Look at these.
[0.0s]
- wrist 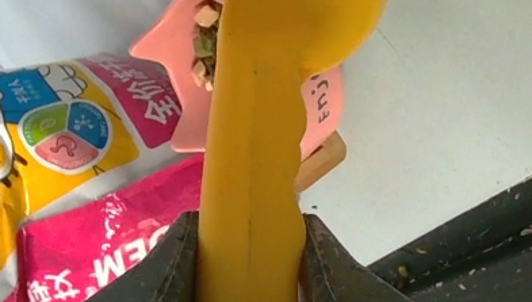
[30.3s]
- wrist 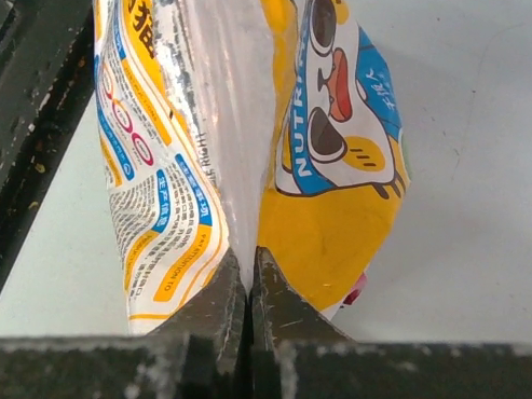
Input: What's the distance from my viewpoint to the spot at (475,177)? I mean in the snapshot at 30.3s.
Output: I'd say 405 mm.
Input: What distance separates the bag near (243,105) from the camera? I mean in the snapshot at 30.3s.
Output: Depth: 125 mm.
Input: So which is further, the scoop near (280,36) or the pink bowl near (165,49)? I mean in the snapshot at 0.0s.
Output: the pink bowl
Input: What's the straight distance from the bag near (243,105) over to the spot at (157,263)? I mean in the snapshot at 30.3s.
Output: ~72 mm
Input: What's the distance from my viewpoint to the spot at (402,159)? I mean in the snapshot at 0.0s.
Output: The depth is 360 mm.
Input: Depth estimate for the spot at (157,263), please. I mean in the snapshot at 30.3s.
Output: Approximately 167 mm.
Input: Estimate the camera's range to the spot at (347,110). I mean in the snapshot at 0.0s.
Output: The camera is 372 mm from the spot at (347,110).
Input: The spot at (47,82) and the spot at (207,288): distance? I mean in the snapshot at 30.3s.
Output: Around 343 mm.
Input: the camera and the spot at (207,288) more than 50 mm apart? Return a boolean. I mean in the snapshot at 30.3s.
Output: true
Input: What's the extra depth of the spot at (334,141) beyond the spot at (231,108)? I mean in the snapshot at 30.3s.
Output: It's 70 mm deeper.
